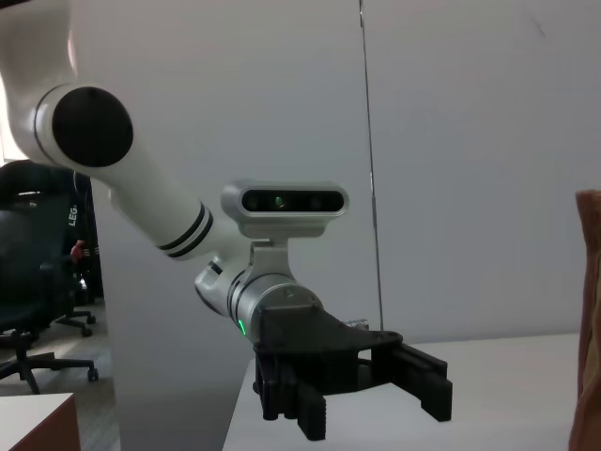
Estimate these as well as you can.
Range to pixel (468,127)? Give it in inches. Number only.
30.1

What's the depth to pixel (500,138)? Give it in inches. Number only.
30.1

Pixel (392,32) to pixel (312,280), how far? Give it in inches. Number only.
13.8

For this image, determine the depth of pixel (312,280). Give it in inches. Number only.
31.3

